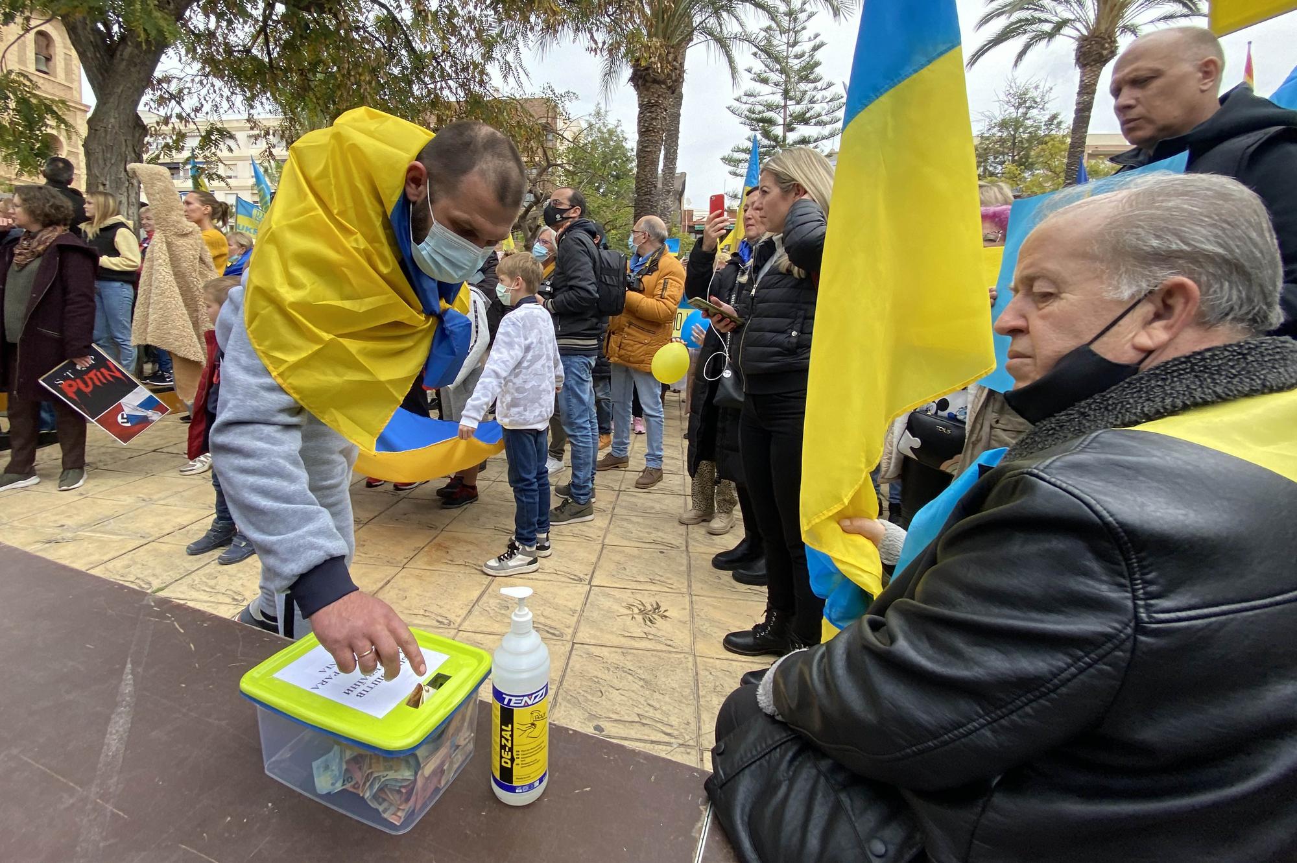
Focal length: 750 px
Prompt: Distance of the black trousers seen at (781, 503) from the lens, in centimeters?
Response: The camera is 205.4 cm from the black trousers seen at (781, 503).

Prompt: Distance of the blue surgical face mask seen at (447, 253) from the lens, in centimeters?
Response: The camera is 118.9 cm from the blue surgical face mask seen at (447, 253).

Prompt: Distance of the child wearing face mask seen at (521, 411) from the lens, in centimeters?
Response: The camera is 270.9 cm from the child wearing face mask seen at (521, 411).

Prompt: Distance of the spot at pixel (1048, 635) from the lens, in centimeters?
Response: The camera is 71.4 cm from the spot at pixel (1048, 635).

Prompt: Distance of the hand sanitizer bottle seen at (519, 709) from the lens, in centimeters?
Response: The camera is 92.9 cm from the hand sanitizer bottle seen at (519, 709).

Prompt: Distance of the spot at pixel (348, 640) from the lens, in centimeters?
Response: The camera is 93.6 cm from the spot at pixel (348, 640).

